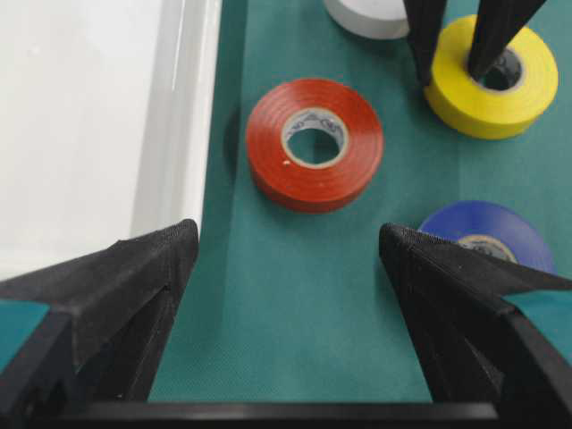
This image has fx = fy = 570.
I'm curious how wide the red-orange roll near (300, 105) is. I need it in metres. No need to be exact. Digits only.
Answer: 0.07
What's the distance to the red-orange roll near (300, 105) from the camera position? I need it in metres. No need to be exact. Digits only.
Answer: 0.31
